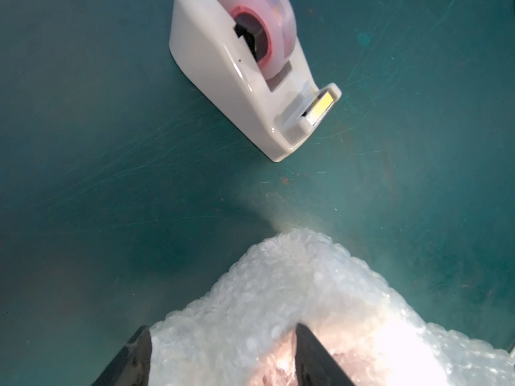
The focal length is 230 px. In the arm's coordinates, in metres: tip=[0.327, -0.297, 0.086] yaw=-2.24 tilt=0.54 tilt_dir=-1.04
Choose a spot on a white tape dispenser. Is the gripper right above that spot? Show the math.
White tape dispenser: at (236, 51)
Spot straight below the gripper: (203, 265)
Error right in the image ≈ 0.011 m
Error up in the image ≈ 0.117 m
Image right, in the arm's axes = (cos(yaw), sin(yaw)) = (cos(-2.24), sin(-2.24)) = (-0.620, -0.784)
Image up, in the arm's axes = (-sin(yaw), cos(yaw)) = (0.784, -0.620)
Move = error right × image right + error up × image up = 0.011 × (-0.620, -0.784) + 0.117 × (0.784, -0.620) = (0.085, -0.081) m
Goal = tip + move = (0.327, -0.297) + (0.085, -0.081) = (0.412, -0.378) m
Distance to move = √(0.085² + (-0.081)²) = 0.117 m
Lined up (within 0.02 m)? 0.117 ≥ 0.02, so no
